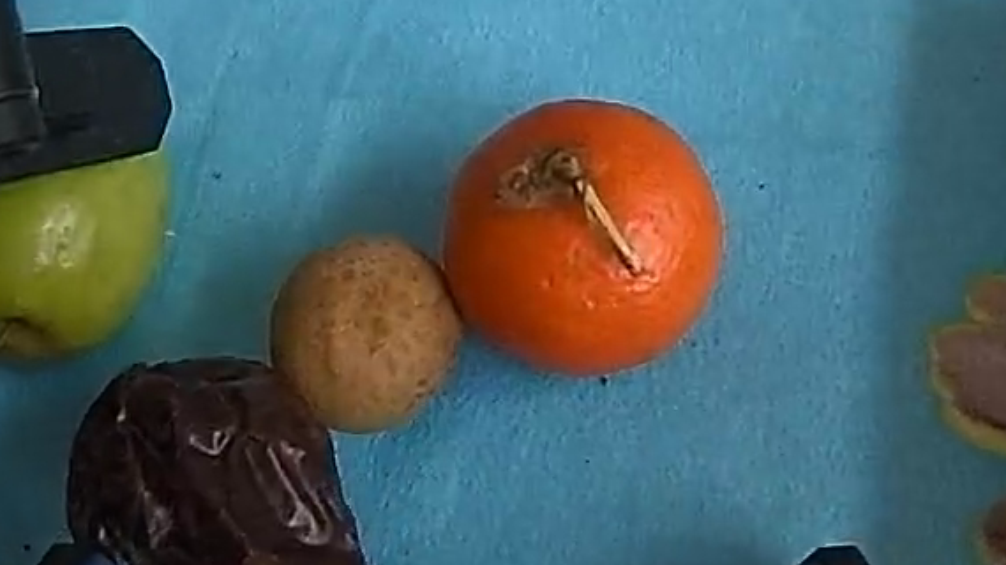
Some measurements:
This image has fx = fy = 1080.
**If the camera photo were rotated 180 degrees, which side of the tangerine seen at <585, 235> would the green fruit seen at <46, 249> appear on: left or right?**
Right

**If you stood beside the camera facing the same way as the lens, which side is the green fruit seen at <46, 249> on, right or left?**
Left

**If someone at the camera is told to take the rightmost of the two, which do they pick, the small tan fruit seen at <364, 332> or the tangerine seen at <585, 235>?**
The tangerine

